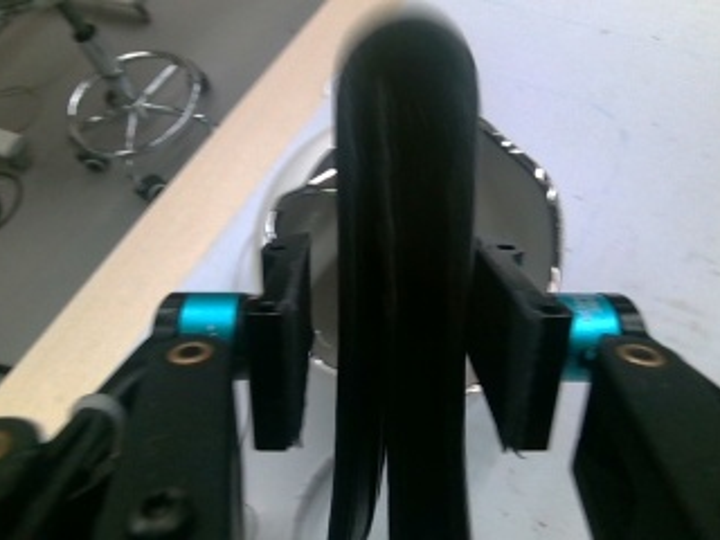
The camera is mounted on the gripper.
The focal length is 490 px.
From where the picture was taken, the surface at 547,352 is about 8 centimetres away.
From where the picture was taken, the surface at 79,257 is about 111 centimetres away.
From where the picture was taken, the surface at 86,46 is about 96 centimetres away.
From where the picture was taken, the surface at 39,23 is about 151 centimetres away.
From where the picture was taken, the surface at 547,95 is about 34 centimetres away.
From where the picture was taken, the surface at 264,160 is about 36 centimetres away.
